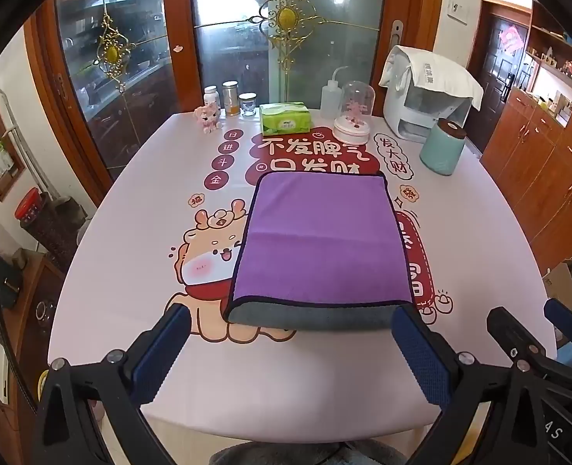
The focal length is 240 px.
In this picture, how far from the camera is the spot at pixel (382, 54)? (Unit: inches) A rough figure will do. The depth is 23 inches.
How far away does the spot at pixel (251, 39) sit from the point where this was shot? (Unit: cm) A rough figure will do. Maybe 58 centimetres.
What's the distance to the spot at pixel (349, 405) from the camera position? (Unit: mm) Depth: 250 millimetres.
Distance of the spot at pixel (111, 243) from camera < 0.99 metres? Yes.
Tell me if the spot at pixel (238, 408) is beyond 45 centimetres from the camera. No.
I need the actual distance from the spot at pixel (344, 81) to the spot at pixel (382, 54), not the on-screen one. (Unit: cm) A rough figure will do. About 18 centimetres, straight-line.
